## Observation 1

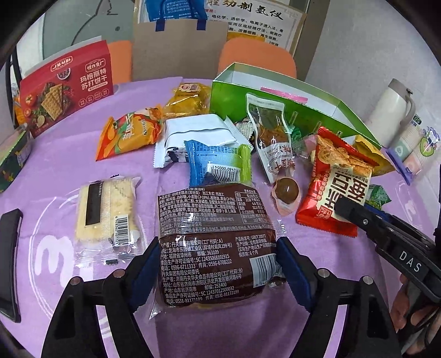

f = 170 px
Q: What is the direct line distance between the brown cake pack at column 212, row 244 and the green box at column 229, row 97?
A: 17.7 cm
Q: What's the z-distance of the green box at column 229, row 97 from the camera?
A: 18.9 cm
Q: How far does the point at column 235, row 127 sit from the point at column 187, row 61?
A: 66.3 cm
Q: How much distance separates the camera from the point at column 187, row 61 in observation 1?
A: 57.5 cm
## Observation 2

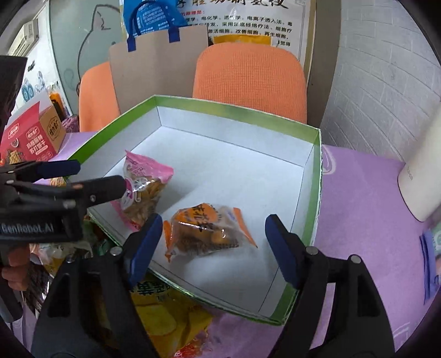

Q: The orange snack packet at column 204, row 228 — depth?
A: 12.0 cm
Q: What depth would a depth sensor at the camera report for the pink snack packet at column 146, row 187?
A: 14.7 cm
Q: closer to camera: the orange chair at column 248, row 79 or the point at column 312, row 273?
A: the point at column 312, row 273
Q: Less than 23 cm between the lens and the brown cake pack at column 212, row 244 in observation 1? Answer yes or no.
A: yes
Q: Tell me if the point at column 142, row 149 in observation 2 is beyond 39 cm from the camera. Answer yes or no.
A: no
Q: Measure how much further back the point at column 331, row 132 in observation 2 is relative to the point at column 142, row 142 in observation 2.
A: 39.8 cm
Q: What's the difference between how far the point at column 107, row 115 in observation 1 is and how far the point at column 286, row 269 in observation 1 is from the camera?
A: 13.7 cm
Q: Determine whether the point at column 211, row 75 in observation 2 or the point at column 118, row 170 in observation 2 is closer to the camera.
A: the point at column 118, row 170 in observation 2
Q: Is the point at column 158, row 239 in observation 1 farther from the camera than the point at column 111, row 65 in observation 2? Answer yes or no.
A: no
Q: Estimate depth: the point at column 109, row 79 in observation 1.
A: 25.4 cm
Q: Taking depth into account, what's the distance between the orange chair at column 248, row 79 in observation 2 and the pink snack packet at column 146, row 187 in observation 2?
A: 44.5 cm
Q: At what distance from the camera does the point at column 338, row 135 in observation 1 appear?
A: 18.9 cm
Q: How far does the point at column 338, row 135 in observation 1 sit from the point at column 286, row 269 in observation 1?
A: 20.5 cm
